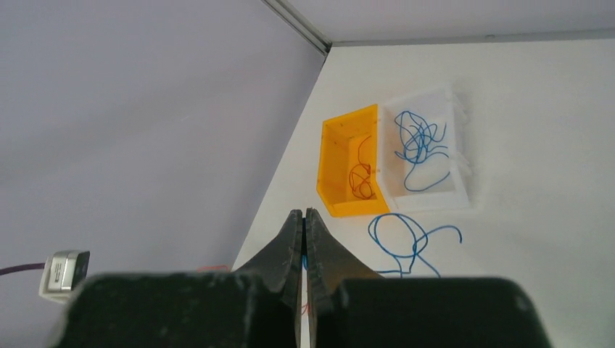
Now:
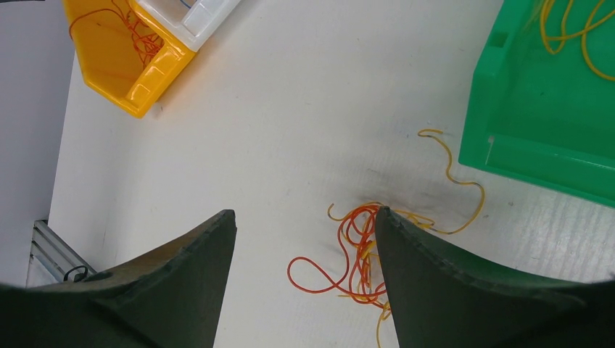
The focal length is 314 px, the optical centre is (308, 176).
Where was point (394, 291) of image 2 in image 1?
on the gripper
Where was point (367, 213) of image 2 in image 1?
out of view
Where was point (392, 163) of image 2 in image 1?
out of view
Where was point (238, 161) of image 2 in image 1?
hidden
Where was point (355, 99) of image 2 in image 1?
hidden
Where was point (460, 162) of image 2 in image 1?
out of view
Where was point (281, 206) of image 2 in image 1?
out of view
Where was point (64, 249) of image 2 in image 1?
hidden
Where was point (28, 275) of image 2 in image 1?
hidden
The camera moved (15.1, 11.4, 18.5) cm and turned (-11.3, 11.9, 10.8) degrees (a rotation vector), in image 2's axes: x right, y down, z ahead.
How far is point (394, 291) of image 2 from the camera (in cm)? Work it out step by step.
Same point in image 1: it moves with the camera, so can't triangulate
Estimated depth ≈ 11.9 cm
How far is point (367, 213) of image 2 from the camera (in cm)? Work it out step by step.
Same point in image 1: out of view, so can't triangulate
Estimated depth ≈ 25.3 cm
